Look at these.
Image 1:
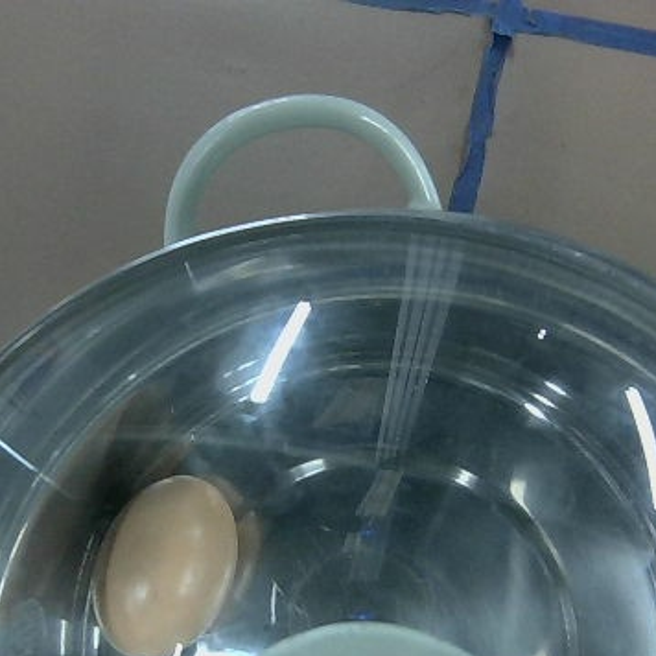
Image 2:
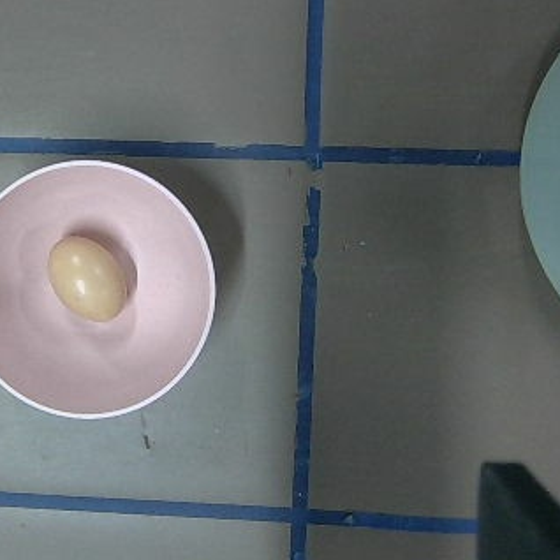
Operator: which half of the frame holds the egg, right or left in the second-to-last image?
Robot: Left.
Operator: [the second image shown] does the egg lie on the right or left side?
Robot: Left.
